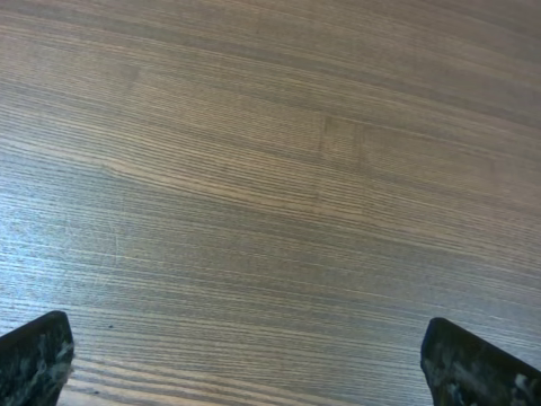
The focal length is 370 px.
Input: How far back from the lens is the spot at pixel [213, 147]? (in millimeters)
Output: 293 millimeters
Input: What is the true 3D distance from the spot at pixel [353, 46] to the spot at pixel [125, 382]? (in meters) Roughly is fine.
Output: 0.35 meters
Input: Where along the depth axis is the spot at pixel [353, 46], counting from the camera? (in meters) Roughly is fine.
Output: 0.37 meters
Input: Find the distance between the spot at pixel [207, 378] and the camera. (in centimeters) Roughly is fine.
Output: 23 centimeters
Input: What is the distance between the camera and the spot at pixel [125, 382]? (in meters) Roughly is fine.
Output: 0.22 meters
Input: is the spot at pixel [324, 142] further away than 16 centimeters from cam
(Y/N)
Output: Y
